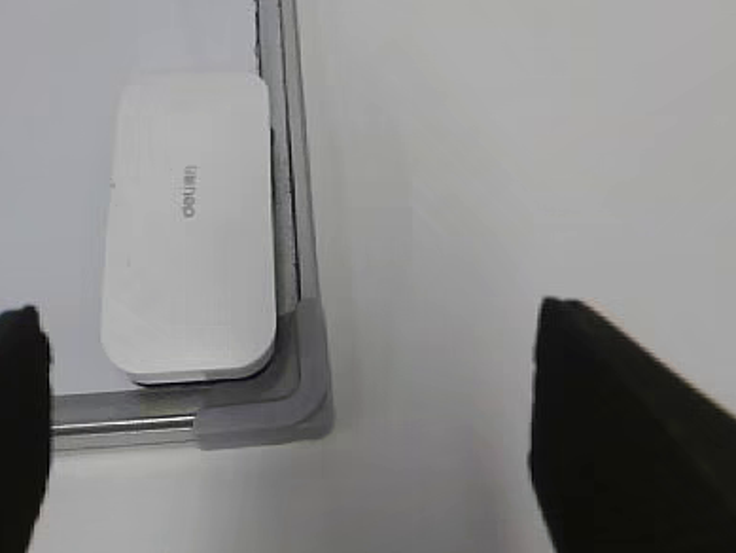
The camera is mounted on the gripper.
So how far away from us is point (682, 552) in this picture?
Maybe 8.4 centimetres.

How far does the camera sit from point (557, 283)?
Roughly 37.4 centimetres.

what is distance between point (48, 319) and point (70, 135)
It's about 9.0 centimetres.

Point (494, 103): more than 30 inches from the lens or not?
no

